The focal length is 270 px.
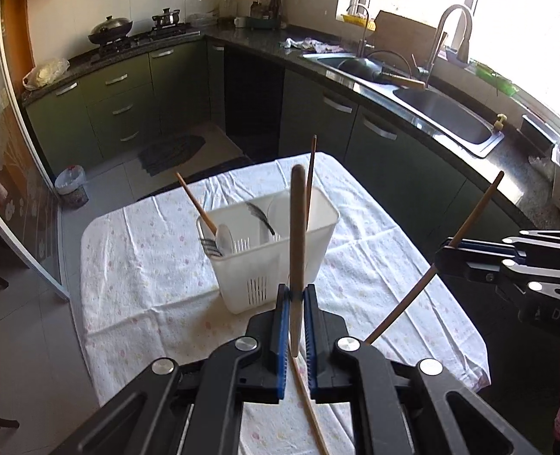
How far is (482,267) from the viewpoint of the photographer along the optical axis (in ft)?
0.388

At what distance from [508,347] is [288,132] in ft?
3.979

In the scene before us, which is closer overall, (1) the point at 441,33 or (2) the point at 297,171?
(2) the point at 297,171

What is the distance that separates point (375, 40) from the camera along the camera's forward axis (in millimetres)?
1023

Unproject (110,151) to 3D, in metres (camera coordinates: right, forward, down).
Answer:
(-1.213, 1.547, -0.537)

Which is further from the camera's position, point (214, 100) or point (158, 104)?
point (214, 100)

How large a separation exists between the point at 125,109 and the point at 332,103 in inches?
54.69

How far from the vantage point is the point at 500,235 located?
51.0 cm

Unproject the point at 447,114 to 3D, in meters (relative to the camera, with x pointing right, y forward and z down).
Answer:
(0.671, 0.847, -0.460)

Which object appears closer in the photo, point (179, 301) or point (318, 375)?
point (318, 375)

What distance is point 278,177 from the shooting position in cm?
55.2

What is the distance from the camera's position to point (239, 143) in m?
1.661

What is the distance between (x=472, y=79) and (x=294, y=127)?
2.778 ft

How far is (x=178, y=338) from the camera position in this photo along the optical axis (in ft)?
1.087

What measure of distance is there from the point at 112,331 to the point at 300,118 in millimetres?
997

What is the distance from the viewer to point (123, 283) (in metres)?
0.377

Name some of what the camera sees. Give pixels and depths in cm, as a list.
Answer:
- sink (444, 112): 85.6 cm
- loose chopstick (312, 413): 27.5 cm
- white utensil holder (274, 260): 28.1 cm

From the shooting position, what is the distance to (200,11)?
1572 mm
